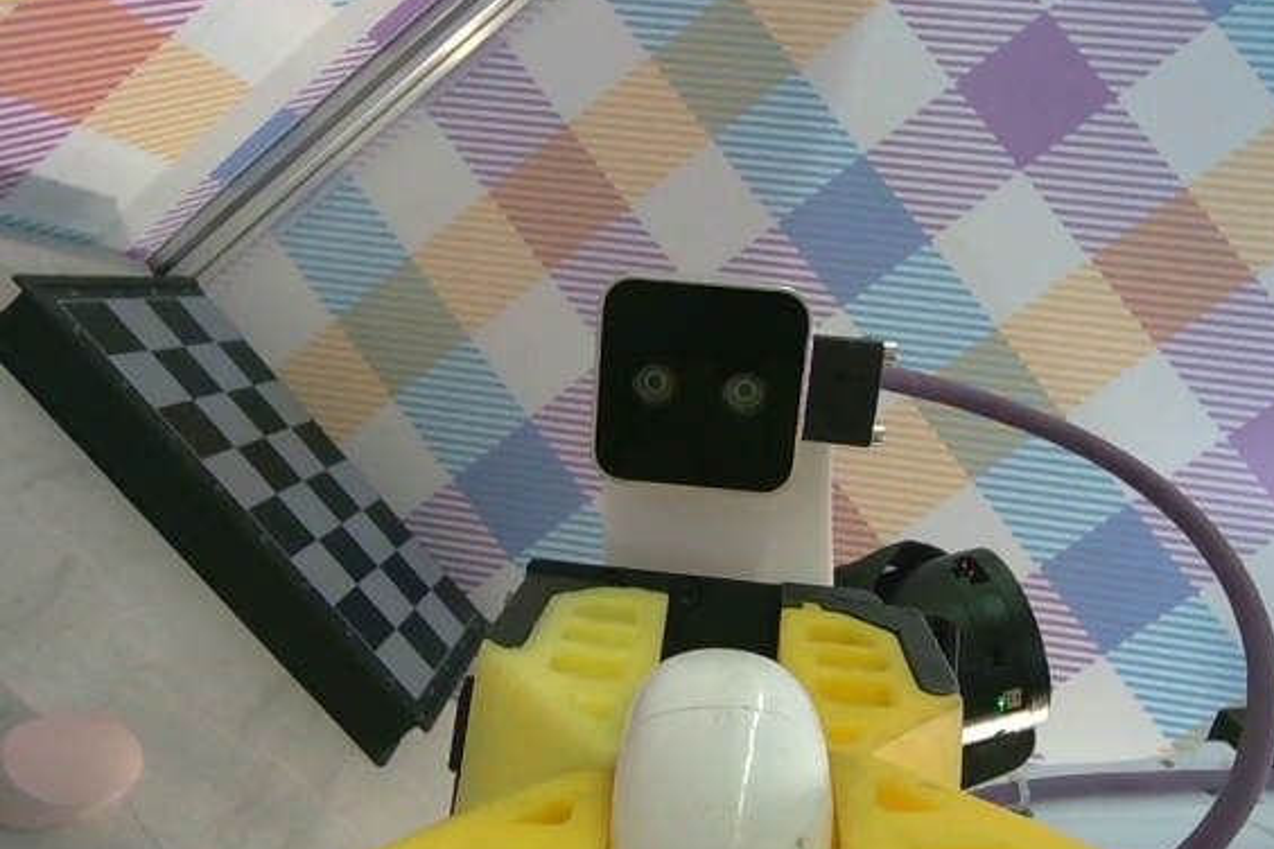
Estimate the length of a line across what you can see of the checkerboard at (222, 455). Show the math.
Physical size ~ 35.2 cm
Opposite edges: (59, 279), (446, 696)
Apparent size = sqrt((446 - 59)**2 + (696 - 279)**2) = 569 px
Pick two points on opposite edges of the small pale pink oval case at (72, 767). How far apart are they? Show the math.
Physical size ~ 4.3 cm
Opposite edges: (72, 714), (72, 818)
Apparent size = 818 - 714 = 104 px
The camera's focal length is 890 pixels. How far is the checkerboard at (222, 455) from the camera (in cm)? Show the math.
Depth = focal length * physical size / apparent size = 890 * 35.2 / 569 = 55.1 cm
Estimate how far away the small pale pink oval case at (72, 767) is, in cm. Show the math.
Depth = focal length * physical size / apparent size = 890 * 4.3 / 104 = 36.8 cm
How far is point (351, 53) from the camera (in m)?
0.708
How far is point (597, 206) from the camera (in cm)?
74.4
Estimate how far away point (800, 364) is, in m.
0.175
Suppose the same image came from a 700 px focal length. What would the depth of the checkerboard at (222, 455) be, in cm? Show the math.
Depth = focal length * physical size / apparent size = 700 * 35.2 / 569 = 43.3 cm
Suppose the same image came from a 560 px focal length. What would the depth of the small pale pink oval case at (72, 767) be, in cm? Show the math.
Depth = focal length * physical size / apparent size = 560 * 4.3 / 104 = 23.2 cm
